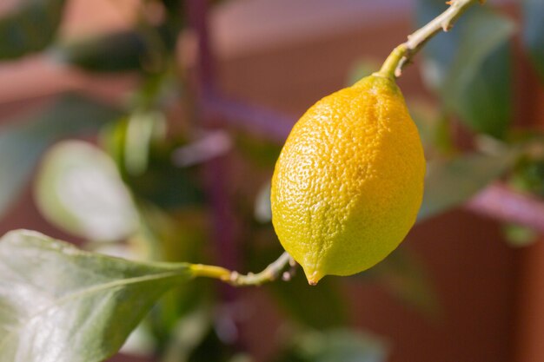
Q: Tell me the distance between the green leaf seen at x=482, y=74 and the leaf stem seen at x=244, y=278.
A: Roughly 21.8 cm.
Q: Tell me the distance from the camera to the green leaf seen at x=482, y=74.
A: Roughly 53.3 cm.
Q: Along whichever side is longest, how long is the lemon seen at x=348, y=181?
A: Roughly 7.3 cm.
